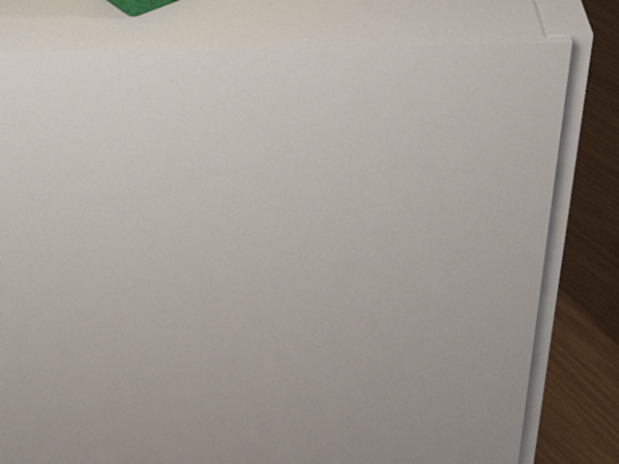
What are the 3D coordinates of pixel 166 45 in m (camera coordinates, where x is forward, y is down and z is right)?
(0.402, -0.054, -0.042)

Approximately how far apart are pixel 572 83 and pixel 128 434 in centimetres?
20.6

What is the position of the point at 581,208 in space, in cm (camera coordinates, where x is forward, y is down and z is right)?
(235.3, -4.1, 46.6)

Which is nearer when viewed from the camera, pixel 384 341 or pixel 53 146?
pixel 53 146

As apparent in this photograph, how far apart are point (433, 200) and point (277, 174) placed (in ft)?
0.17

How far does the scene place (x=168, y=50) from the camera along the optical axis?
0.40 metres

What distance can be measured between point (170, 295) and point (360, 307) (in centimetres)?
6.4

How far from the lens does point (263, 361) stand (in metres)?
0.48

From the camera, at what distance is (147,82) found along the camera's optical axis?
0.41 m

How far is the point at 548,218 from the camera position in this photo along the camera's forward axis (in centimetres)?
44.2

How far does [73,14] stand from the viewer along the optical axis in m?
0.42

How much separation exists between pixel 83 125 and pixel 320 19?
78 millimetres

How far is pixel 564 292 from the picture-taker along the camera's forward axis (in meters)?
2.18

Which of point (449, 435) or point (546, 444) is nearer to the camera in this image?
point (449, 435)

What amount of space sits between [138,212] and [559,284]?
1820mm

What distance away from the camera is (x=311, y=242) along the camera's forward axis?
0.45 meters

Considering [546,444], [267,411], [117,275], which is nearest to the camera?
[117,275]

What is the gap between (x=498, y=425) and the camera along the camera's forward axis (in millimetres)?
502

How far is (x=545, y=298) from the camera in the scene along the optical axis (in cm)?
46.8

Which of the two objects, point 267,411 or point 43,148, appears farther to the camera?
point 267,411

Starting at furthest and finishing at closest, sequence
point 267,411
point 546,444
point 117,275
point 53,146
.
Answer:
point 546,444 > point 267,411 > point 117,275 > point 53,146

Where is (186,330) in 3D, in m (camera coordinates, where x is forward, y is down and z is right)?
(0.469, 0.033, -0.042)
